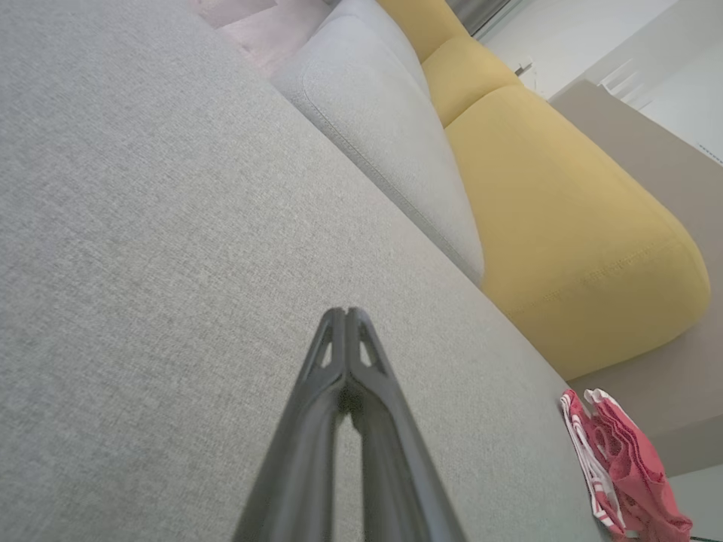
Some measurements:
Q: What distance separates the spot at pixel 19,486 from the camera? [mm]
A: It's 102 mm away.
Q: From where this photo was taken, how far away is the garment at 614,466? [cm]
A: Estimated at 41.4 cm.
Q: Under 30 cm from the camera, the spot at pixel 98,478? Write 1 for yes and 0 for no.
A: 1
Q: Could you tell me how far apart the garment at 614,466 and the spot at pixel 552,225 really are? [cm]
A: It comes to 53.8 cm.
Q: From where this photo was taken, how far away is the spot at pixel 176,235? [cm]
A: 18.5 cm or so.
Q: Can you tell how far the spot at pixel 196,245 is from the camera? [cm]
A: Roughly 19.0 cm.
